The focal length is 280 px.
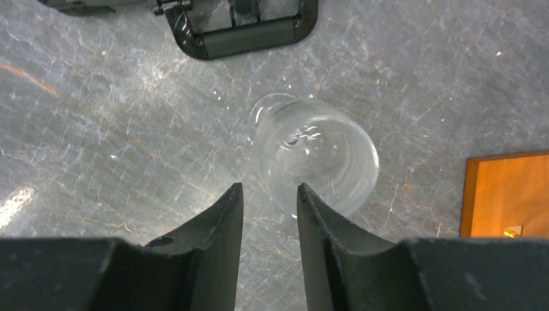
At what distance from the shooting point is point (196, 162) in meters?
0.314

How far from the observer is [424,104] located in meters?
0.328

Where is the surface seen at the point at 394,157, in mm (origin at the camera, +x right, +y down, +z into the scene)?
(148, 1, 340)

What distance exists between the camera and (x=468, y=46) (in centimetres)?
31.8

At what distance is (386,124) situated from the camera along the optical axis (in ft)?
1.078

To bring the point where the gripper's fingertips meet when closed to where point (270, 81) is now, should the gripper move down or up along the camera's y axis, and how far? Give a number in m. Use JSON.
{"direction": "up", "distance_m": 0.097}

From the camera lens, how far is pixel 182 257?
50 mm

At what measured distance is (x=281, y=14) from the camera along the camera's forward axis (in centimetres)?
27.8

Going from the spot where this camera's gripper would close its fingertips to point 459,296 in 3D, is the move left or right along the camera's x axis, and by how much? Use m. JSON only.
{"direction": "right", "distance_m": 0.022}

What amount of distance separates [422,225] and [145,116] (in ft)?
1.198

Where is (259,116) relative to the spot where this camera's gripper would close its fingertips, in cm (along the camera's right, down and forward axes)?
(-1.4, -6.0, 16.1)

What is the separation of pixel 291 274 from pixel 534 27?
16.22 inches

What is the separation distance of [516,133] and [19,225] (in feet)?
1.970

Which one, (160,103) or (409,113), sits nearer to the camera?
(160,103)

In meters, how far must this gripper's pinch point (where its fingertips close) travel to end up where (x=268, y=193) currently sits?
0.183

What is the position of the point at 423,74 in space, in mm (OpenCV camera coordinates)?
(173, -94, 320)

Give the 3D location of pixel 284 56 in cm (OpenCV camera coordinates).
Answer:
(1.2, -10.6, 29.8)

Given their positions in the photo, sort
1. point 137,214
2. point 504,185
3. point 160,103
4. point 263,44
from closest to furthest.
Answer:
point 263,44, point 160,103, point 137,214, point 504,185

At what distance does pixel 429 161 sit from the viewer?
346 millimetres

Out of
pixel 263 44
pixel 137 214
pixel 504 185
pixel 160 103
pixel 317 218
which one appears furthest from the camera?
pixel 504 185

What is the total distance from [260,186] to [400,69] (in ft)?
0.684

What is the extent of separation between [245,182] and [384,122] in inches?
7.03

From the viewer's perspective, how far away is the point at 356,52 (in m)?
0.306

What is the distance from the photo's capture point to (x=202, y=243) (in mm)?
73

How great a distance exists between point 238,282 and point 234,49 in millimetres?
278

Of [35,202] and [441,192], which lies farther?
[441,192]
